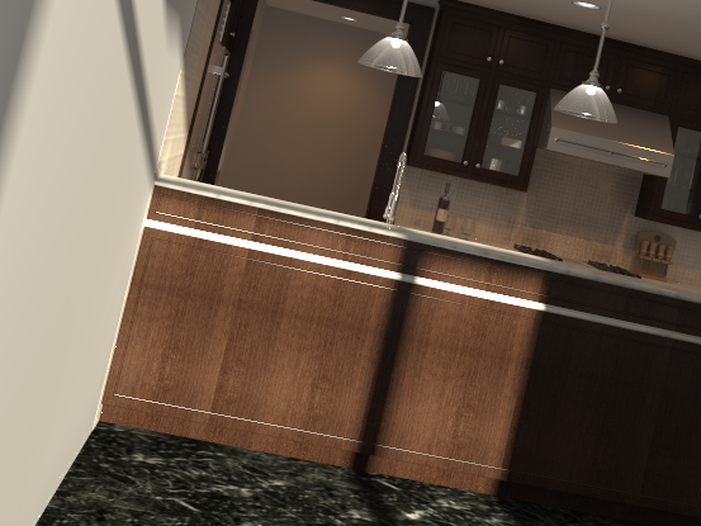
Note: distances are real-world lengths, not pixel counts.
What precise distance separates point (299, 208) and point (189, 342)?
75 centimetres

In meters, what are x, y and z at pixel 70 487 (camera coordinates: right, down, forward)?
(-1.00, 0.79, 4.33)

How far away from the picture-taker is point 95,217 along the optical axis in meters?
3.46

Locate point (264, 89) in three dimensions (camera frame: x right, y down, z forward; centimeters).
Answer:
(-91, -181, 1172)

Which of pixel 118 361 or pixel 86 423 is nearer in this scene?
pixel 86 423

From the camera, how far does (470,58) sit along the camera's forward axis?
8.00 m

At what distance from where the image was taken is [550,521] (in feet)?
16.9

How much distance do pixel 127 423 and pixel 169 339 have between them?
43 centimetres

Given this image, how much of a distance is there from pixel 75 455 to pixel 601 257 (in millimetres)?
4987

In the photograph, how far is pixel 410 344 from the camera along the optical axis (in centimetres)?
516

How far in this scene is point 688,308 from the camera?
522cm

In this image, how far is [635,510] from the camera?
5.40 meters

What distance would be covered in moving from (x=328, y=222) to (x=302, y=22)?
276 inches

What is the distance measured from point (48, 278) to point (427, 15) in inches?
228

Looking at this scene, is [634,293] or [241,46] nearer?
[634,293]

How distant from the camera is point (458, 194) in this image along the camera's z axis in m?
8.42

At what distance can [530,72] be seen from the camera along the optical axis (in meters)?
8.04

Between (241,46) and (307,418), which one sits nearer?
(307,418)

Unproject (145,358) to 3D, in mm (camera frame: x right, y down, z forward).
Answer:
(-888, 400, 5096)

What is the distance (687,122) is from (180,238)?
4.60 meters

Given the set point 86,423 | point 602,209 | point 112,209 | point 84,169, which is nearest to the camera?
point 84,169

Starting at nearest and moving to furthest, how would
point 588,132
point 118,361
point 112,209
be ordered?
point 112,209, point 118,361, point 588,132

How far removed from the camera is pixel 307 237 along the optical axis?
5.07 meters
